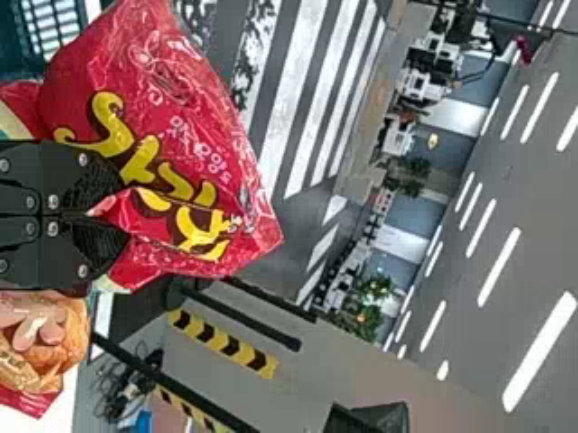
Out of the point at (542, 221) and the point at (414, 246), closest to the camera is the point at (542, 221).
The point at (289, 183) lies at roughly 4.10 metres from the camera.
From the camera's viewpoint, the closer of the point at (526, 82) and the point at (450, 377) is the point at (450, 377).
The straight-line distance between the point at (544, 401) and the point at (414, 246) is 11.38 metres.
